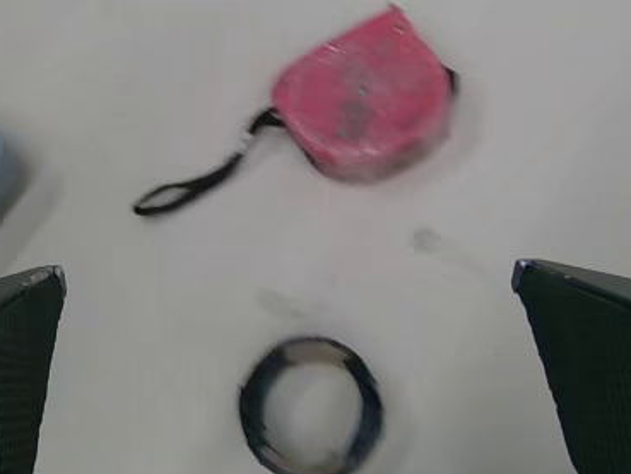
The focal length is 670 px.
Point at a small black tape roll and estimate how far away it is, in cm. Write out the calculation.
Location: (296, 351)
Opposite edges: (261, 361), (362, 463)
Size in the image = sqrt((362 - 261)^2 + (463 - 361)^2) = 144 px
Real size: about 4.3 cm
Depth = focal length * real size / size in the image = 670 * 4.3 / 144 = 20.0 cm
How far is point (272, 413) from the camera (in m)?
0.209
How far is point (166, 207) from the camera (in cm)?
25.7
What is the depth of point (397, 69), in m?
0.236
